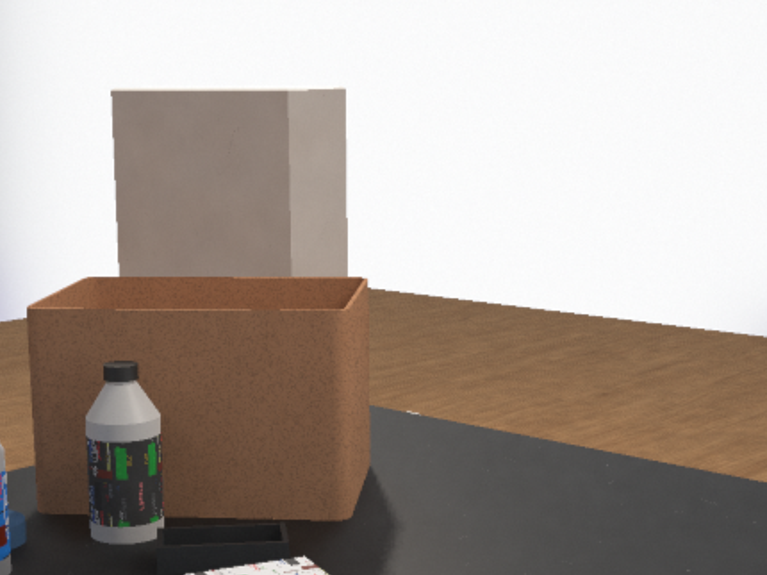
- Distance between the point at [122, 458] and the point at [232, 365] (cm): 13
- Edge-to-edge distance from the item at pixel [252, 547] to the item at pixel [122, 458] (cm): 4
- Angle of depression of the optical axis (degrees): 8
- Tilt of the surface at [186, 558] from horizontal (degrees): 90
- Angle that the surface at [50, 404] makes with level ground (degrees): 90
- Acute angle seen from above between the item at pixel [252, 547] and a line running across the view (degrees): 8
